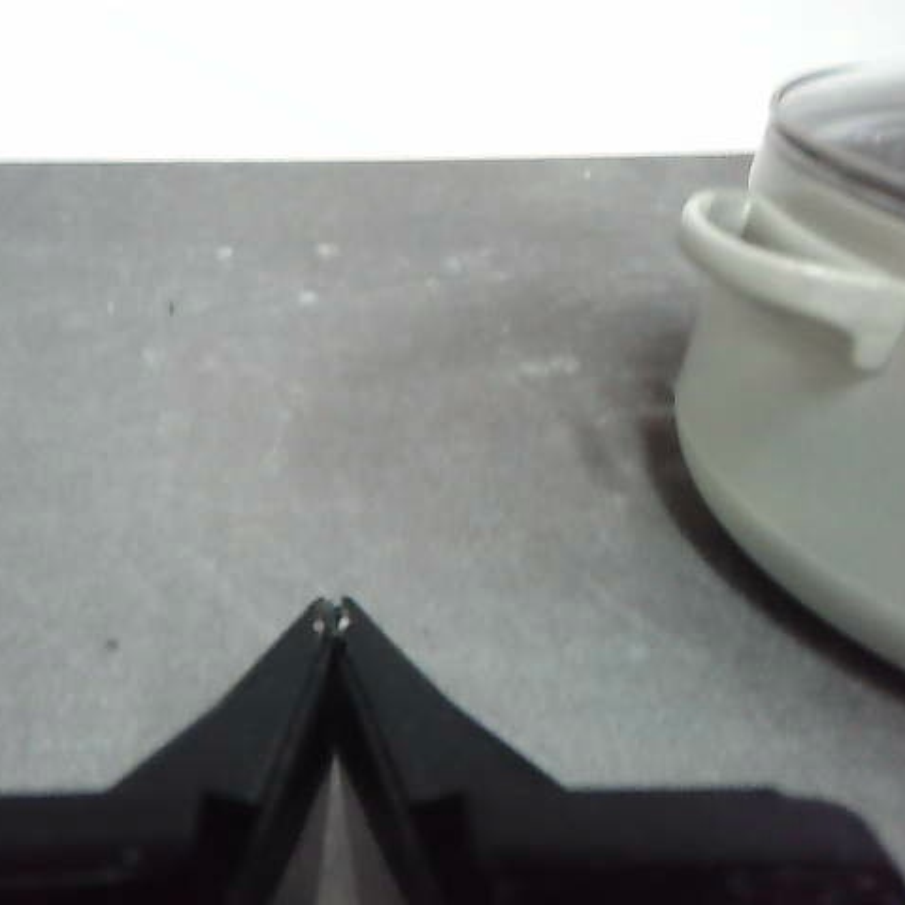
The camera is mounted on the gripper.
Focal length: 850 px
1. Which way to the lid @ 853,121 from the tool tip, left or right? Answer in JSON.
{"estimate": "right"}
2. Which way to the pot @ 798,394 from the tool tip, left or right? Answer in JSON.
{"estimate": "right"}
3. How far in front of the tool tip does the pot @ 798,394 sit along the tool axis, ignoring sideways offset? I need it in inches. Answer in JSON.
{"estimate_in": 4.8}
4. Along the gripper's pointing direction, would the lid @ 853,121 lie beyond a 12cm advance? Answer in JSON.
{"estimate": true}
